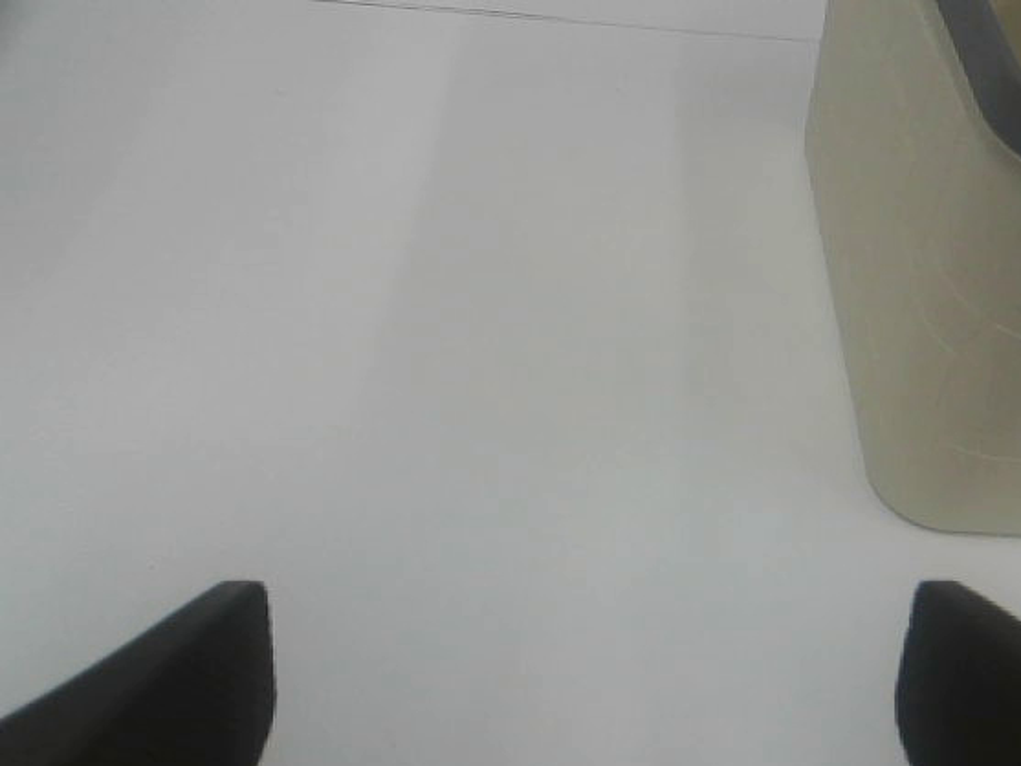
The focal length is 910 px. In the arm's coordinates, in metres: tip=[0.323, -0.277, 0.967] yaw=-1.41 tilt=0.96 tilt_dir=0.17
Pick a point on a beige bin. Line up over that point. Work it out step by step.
Beige bin: at (999, 330)
Spot straight below the gripper: below the image
Error right in the image ≈ 0.140 m
Error up in the image ≈ 0.149 m
Image right, in the arm's axes = (cos(yaw), sin(yaw)) = (cos(-1.41), sin(-1.41)) = (0.160, -0.987)
Image up, in the arm's axes = (-sin(yaw), cos(yaw)) = (0.987, 0.160)
Move = error right * image right + error up * image up = 0.140 * (0.160, -0.987) + 0.149 * (0.987, 0.160) = (0.169, -0.114) m
Target = tip + move = (0.323, -0.277) + (0.169, -0.114) = (0.492, -0.391) m
Length of the move = sqrt(0.169^2 + (-0.114)^2) = 0.204 m
Lined up to begin with (within 0.02 m)? 0.204 >= 0.02, so no
